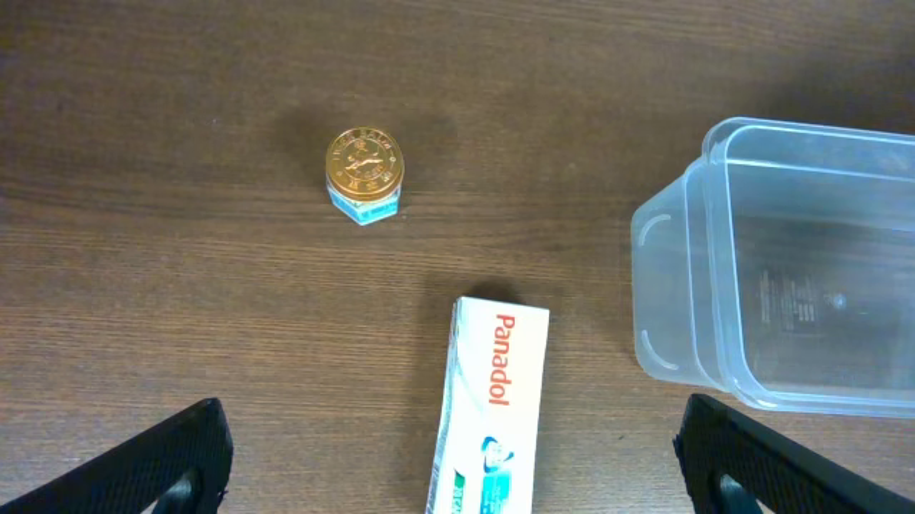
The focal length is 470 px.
<question>What's the horizontal direction, as seen in this image, that the gold lid at x=363, y=170 should be moved to line up with the gripper?</question>
<answer>right</answer>
<question>Which direction should the gripper move sideways to give the white Panadol box at x=492, y=386 a wide berth?</question>
<answer>left</answer>
<question>Does forward motion of 9 centimeters put the gripper's fingertips on the far side of the point level with the white Panadol box at x=492, y=386? (Y/N)</question>
<answer>N</answer>
